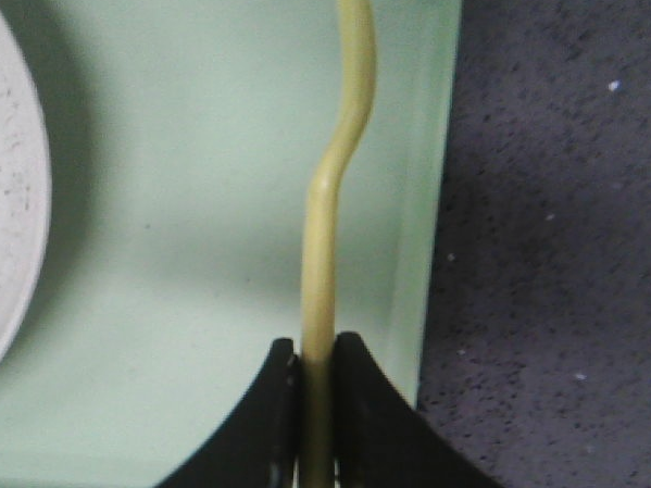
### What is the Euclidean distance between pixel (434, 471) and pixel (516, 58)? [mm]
168 mm

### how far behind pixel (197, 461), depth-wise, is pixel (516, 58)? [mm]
124 mm

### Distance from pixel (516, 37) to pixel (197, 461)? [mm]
182 mm

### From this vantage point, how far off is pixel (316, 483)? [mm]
95 mm

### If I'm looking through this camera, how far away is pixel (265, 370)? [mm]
98 mm

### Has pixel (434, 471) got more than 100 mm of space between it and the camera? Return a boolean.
false

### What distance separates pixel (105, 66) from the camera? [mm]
177 mm

